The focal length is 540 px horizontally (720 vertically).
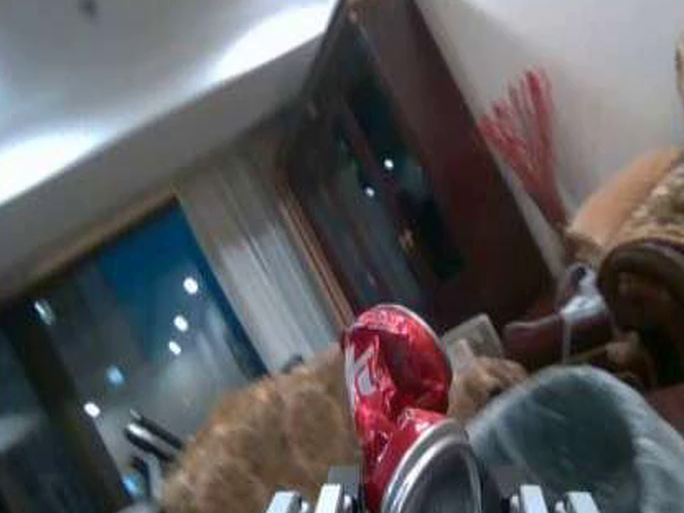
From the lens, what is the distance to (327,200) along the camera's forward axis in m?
3.839

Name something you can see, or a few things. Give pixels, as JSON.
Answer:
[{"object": "wrapper", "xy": [399, 390]}]

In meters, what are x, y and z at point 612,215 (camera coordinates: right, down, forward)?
(1.023, -0.118, 1.962)

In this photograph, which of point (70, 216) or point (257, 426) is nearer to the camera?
point (257, 426)

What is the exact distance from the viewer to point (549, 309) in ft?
7.793

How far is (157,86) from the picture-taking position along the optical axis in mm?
3129

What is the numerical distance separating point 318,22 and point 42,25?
1.673 meters

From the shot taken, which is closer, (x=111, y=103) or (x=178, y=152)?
(x=111, y=103)

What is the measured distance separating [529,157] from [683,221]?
119.8 cm

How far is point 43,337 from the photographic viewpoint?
359.6 cm

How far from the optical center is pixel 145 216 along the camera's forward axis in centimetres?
400.8

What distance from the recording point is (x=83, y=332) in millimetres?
3693

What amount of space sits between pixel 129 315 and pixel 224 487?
2.238 m

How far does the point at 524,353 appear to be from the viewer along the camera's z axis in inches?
84.81

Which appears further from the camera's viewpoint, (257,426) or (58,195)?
(58,195)

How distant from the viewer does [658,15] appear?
6.826 feet

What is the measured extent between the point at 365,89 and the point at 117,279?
2.035 meters

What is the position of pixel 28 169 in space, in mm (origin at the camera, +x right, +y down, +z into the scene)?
(-1530, -315, 2782)
